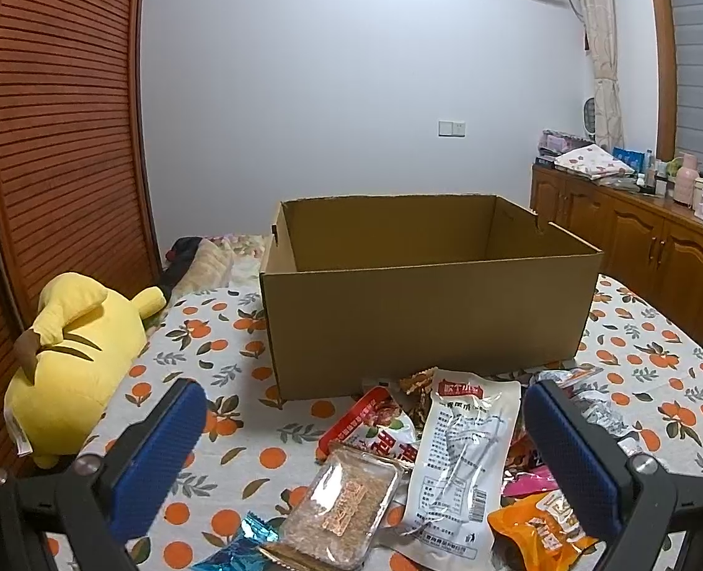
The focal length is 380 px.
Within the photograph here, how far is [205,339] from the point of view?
0.413m

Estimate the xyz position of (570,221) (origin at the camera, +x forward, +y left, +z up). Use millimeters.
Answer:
(1889, -1241, 359)

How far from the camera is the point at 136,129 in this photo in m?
1.054

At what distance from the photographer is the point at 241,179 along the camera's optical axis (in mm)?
2103

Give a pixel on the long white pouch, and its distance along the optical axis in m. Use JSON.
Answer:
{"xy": [460, 459], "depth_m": 0.233}

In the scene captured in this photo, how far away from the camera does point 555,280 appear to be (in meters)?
0.302

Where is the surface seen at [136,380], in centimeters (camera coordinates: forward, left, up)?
(33.6, 21.9, -9.8)

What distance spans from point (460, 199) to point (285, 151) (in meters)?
1.769

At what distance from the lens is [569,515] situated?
179mm

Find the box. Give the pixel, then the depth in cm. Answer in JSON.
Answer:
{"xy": [426, 320], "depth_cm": 30.0}

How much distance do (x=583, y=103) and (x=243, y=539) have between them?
2827 mm

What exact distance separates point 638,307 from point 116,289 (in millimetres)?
1243

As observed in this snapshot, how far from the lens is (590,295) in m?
0.318

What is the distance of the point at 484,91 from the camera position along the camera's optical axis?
199.4 centimetres

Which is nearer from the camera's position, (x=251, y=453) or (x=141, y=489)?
(x=141, y=489)

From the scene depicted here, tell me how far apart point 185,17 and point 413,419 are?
234.9cm

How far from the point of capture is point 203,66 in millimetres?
1786

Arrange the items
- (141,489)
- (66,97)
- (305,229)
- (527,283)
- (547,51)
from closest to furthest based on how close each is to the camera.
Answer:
(141,489), (527,283), (305,229), (66,97), (547,51)

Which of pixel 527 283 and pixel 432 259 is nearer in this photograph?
pixel 527 283
